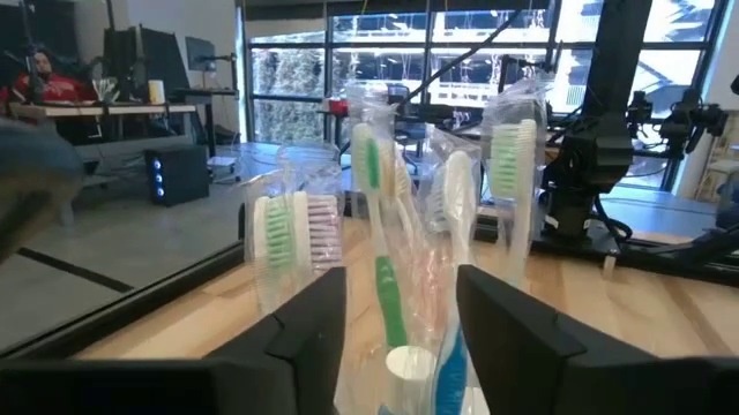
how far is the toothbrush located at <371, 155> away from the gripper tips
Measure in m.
It's 0.070 m.
